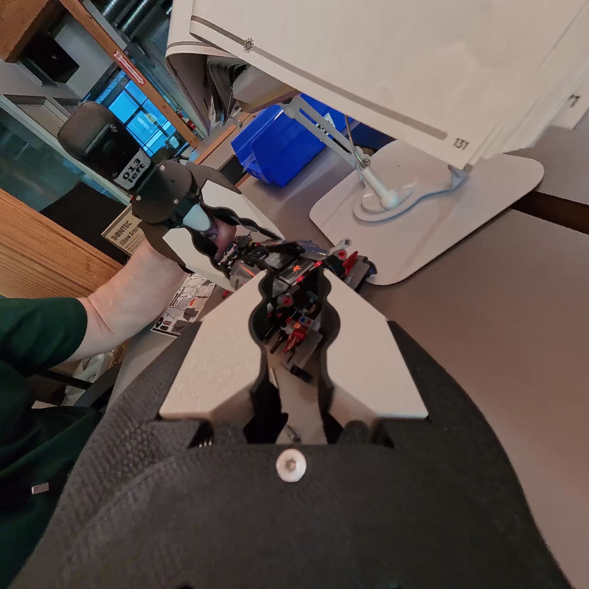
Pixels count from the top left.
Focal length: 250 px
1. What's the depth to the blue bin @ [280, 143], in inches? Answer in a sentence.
The depth of the blue bin @ [280, 143] is 18.3 inches.
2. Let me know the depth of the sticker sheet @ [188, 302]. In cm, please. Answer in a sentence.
In this image, the depth of the sticker sheet @ [188, 302] is roughly 46.7 centimetres.
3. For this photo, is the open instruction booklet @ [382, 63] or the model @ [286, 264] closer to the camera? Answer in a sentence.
Depth-wise, of the open instruction booklet @ [382, 63] and the model @ [286, 264], the nearer is the open instruction booklet.
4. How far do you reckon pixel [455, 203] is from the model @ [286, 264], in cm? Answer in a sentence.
The vector from pixel [455, 203] to the model @ [286, 264] has a length of 17.3 centimetres.
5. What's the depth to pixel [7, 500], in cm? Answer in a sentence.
From where the picture was taken, pixel [7, 500] is about 28.2 centimetres away.
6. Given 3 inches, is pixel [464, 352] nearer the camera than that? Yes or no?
no
